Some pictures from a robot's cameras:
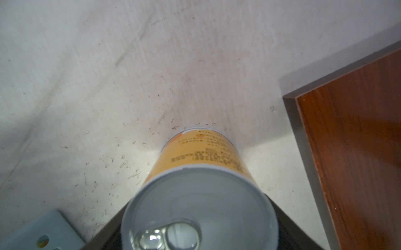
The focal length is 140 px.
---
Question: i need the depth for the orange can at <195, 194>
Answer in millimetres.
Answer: 63 mm or so.

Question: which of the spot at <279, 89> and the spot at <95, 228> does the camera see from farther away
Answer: The spot at <95, 228>, I'd say.

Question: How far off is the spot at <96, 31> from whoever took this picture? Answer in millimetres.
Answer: Roughly 105 mm from the viewpoint.

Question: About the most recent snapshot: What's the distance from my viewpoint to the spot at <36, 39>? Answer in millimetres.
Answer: 107 mm, roughly.

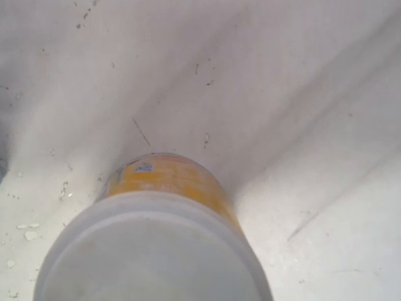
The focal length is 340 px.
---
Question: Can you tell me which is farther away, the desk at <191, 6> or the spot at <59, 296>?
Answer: The more distant is the desk at <191, 6>.

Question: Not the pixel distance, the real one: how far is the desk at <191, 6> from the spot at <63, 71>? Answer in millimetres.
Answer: Approximately 64 mm.

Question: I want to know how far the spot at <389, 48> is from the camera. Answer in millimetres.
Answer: It's about 160 mm away.

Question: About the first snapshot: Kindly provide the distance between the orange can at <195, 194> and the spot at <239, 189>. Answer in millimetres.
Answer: About 20 mm.

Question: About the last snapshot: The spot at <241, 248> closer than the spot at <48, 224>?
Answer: Yes

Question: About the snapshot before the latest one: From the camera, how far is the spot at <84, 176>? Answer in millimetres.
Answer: About 130 mm.

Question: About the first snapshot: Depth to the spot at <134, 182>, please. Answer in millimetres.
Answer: About 131 mm.

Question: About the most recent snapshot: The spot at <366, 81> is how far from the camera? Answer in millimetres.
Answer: Its depth is about 161 mm.

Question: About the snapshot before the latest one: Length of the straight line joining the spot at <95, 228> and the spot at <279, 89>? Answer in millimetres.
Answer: Looks like 213 mm.

